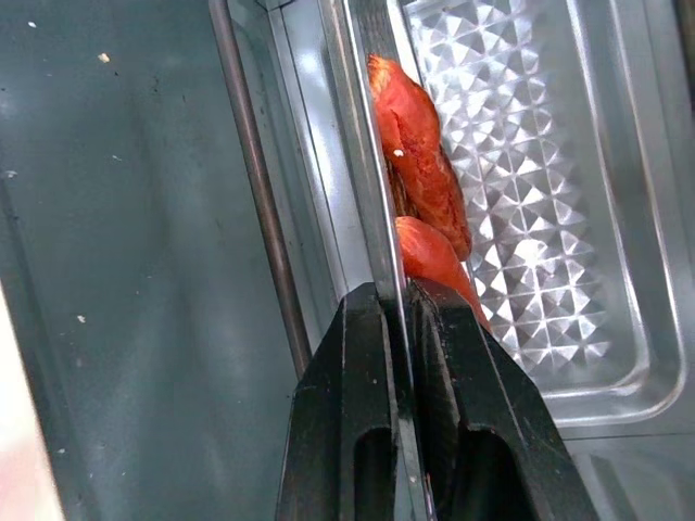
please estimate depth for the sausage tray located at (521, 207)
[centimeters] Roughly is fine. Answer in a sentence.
Relative to the camera, the sausage tray located at (521, 207) sits at a depth of 20 centimetres.
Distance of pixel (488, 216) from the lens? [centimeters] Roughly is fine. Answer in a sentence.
The camera depth at pixel (488, 216) is 20 centimetres.
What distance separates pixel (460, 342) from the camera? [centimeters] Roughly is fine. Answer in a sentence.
Along the camera's viewing axis, pixel (460, 342) is 7 centimetres out.
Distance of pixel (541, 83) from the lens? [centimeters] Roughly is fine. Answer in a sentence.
From the lens, pixel (541, 83) is about 19 centimetres away.
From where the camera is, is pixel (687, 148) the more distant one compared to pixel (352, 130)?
Yes
